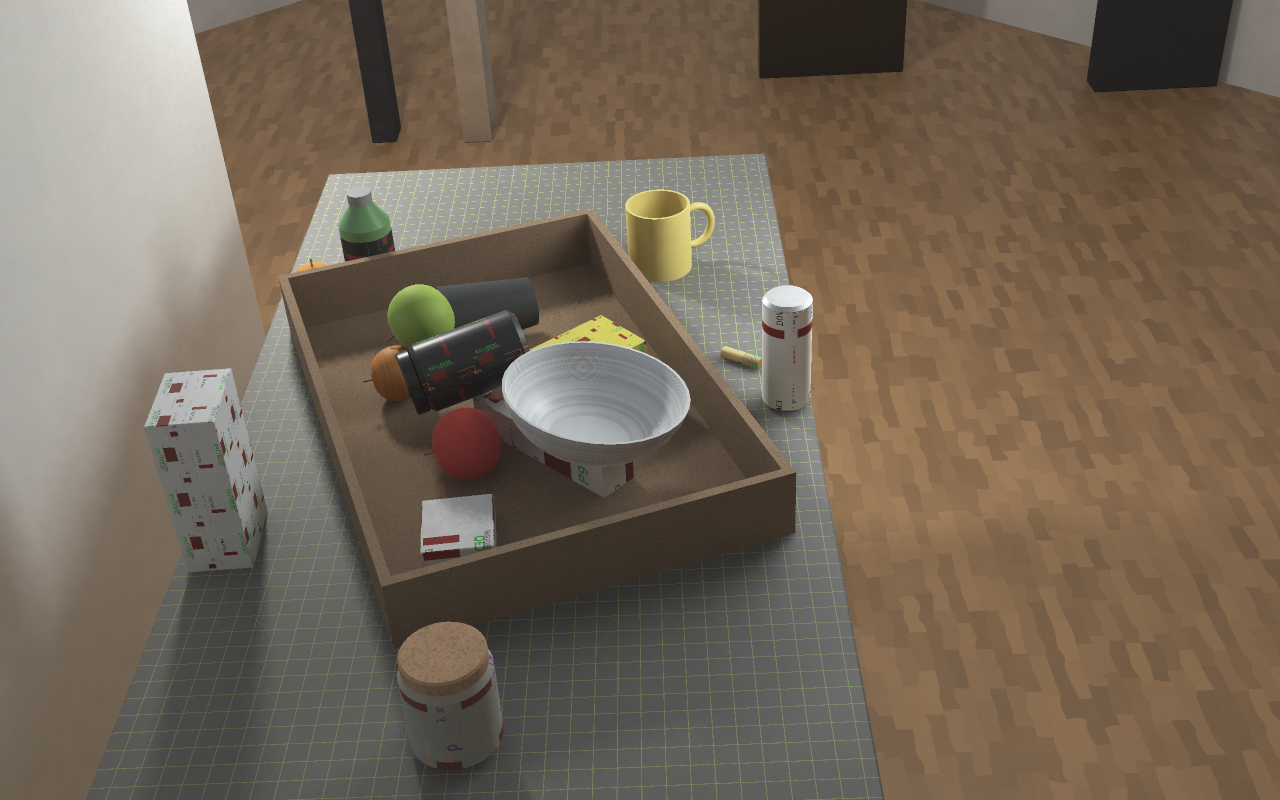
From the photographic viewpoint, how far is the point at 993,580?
2.20 m

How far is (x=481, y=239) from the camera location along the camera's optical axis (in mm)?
1776

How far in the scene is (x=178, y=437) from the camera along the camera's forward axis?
130.0 cm

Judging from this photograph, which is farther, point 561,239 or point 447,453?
point 561,239

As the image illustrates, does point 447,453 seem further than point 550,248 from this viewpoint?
No

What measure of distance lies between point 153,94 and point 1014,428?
1525 mm

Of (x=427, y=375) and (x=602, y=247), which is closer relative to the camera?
(x=427, y=375)

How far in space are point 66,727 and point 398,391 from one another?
492 millimetres

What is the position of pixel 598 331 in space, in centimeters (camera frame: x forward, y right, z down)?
(159.7, -4.6, -7.7)

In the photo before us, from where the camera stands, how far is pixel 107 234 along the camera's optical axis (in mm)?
1660

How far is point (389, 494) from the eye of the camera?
57.99 inches

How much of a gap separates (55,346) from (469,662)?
66.5 cm

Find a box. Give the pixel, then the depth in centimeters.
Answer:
(456, 528), 137.8 centimeters

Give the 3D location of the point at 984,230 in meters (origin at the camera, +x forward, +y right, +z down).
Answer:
(3.119, 0.753, -0.370)

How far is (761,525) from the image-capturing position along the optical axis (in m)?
1.37

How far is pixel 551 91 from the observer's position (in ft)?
12.72

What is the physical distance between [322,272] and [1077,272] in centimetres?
178.5

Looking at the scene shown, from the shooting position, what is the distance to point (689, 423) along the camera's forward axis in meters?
1.55
